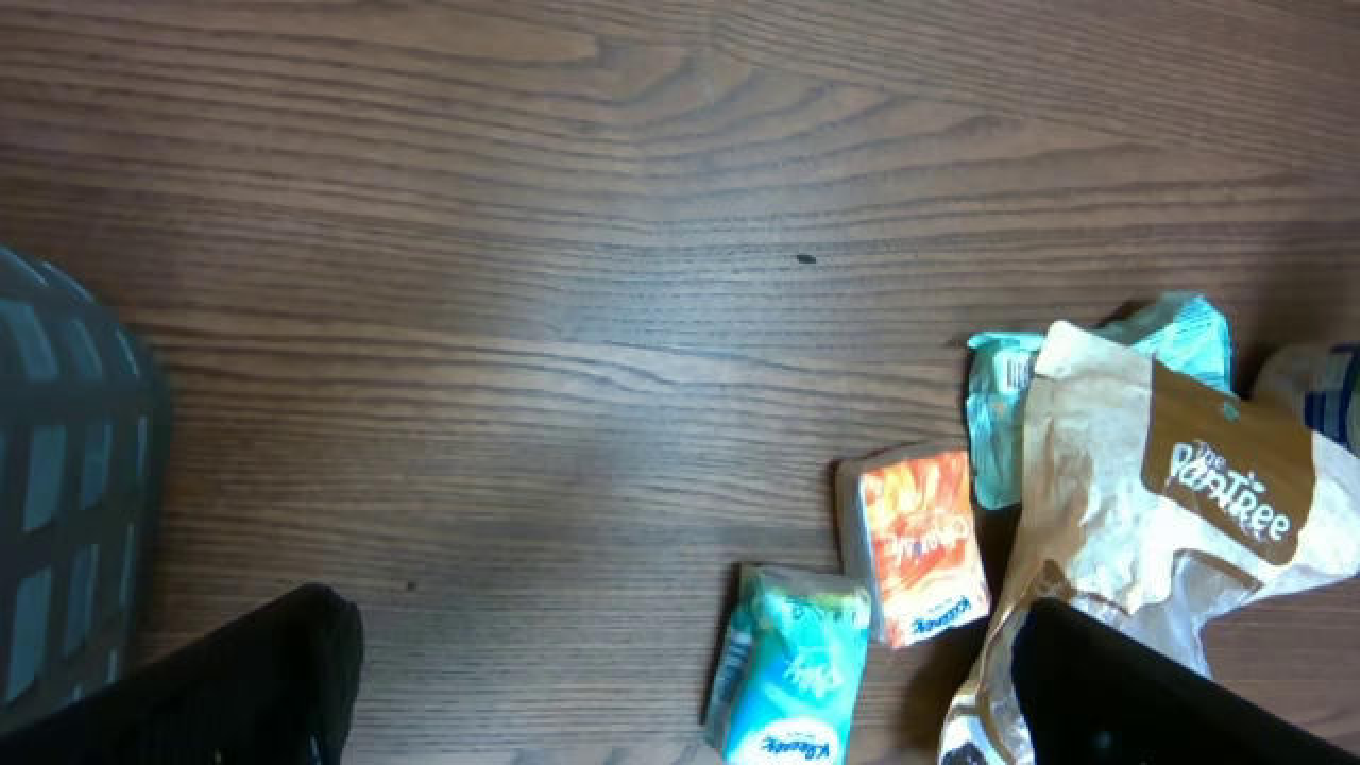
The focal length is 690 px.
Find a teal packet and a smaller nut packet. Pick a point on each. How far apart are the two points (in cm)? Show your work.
Teal packet: at (795, 647), depth ≈ 25.8 cm
Smaller nut packet: at (904, 508), depth ≈ 27.7 cm
Difference in the image plane ≈ 6.7 cm
Depth difference = 27.7 − 25.8 = 1.9 cm
Total distance = √(difference in the image plane² + depth difference²) = √(6.7² + 1.9²) = 7.0 cm
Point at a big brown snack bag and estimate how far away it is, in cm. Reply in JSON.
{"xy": [1193, 513], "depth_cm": 25.7}
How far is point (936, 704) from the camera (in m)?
0.311
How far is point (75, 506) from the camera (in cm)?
16.3
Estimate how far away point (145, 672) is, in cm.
6.7
